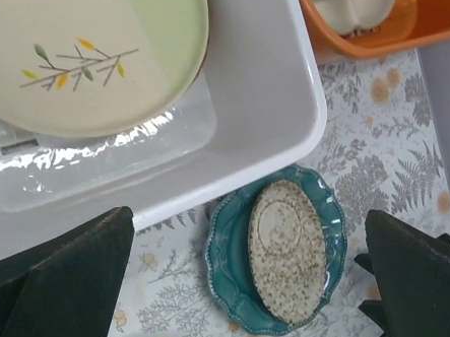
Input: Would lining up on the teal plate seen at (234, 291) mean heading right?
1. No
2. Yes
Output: 1
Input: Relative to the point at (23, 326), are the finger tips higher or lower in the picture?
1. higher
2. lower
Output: 1
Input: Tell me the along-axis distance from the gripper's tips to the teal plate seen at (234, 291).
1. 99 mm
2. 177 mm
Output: 1
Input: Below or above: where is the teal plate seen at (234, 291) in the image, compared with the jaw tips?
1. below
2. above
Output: 1
